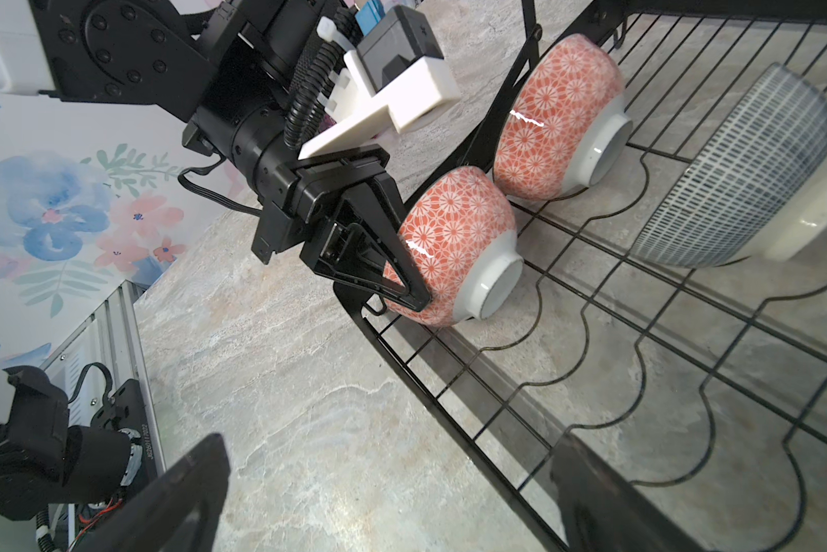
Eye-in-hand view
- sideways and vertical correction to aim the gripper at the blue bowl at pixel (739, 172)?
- right 6.6 inches and up 1.9 inches
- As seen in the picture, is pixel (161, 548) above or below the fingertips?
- below
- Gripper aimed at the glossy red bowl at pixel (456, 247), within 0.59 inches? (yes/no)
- no
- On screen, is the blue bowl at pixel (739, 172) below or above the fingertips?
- above
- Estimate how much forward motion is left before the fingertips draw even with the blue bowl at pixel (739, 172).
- 4.2 inches
